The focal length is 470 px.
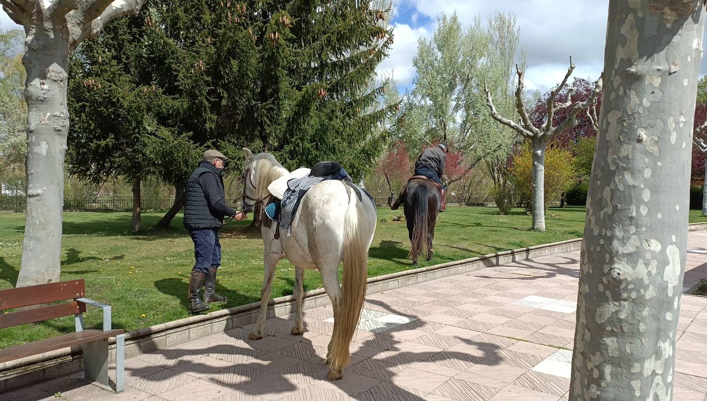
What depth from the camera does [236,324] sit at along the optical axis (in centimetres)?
582

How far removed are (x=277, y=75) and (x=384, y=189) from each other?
99.6 ft

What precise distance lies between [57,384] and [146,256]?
279 inches

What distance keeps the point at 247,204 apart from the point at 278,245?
80cm

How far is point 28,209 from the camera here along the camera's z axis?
598 cm

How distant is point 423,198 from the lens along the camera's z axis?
31.6 ft

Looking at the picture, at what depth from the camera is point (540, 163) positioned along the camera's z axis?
56.4ft

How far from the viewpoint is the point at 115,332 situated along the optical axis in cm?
403

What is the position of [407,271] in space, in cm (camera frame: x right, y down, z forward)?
(98, 129, 859)

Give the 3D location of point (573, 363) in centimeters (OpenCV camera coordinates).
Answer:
(100, 74, 213)

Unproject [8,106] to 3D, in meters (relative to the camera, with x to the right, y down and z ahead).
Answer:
(-24.77, -6.72, 33.75)

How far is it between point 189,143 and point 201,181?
833 cm

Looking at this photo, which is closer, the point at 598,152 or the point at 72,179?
the point at 598,152

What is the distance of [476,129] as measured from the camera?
1358 inches

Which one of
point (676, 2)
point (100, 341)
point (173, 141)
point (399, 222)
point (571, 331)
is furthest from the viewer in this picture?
point (399, 222)

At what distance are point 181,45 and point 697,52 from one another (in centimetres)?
1581

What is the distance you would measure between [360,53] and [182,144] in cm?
654

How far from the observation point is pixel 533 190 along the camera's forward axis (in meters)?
17.3

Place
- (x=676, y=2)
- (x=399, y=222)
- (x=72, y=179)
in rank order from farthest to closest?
(x=72, y=179) → (x=399, y=222) → (x=676, y=2)

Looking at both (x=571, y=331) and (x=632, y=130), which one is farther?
(x=571, y=331)

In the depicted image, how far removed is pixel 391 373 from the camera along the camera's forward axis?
437 centimetres

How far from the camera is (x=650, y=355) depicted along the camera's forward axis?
1.91 metres
